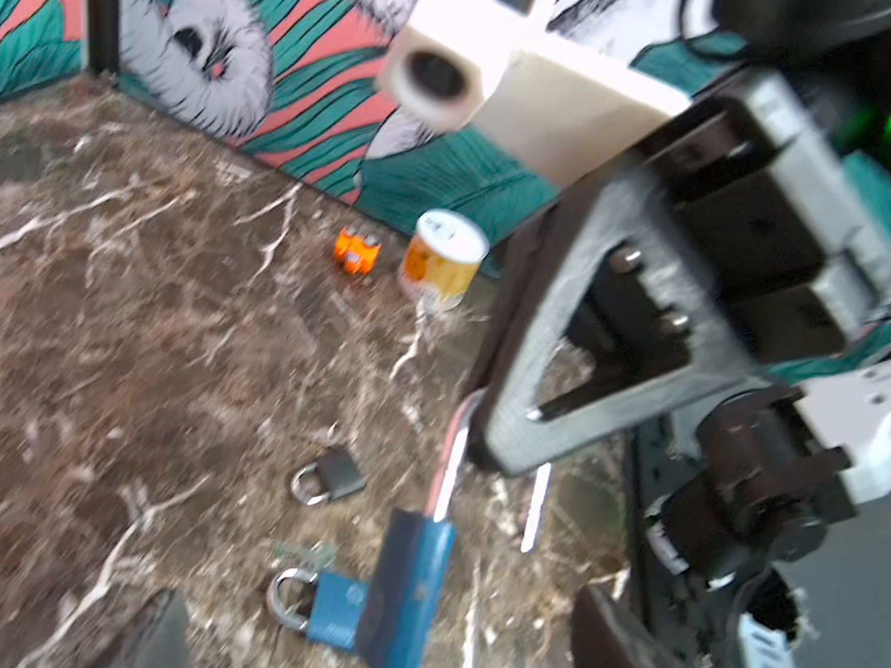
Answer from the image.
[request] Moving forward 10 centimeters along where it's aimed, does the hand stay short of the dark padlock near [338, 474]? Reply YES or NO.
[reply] YES
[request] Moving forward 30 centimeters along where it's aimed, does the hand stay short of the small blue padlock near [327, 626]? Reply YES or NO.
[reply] NO
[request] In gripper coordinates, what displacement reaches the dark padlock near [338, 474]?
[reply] Left: 2.1 centimeters / down: 18.5 centimeters / forward: 23.3 centimeters
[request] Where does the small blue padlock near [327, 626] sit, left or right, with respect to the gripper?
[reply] Left
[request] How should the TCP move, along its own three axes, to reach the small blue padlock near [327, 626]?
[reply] Left: 2.4 centimeters / down: 20.9 centimeters / forward: 14.3 centimeters
